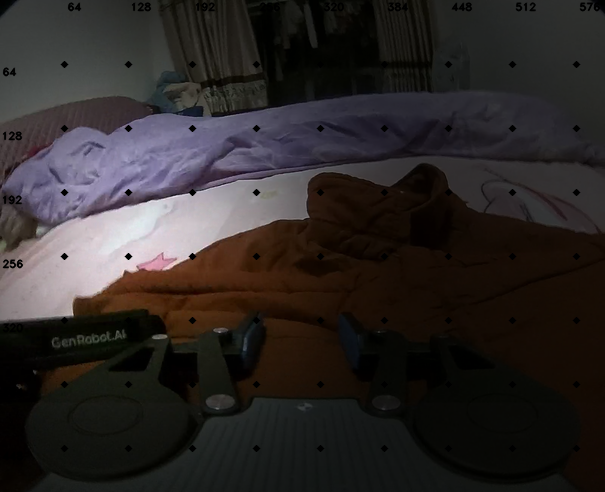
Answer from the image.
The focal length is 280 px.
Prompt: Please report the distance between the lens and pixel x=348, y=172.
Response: About 0.420 m

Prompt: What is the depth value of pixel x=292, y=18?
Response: About 2.131 m

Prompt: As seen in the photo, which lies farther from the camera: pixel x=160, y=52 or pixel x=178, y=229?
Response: Pixel x=160, y=52

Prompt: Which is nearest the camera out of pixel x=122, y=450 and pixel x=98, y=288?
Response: Pixel x=122, y=450

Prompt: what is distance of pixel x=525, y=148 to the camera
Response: About 0.392 m

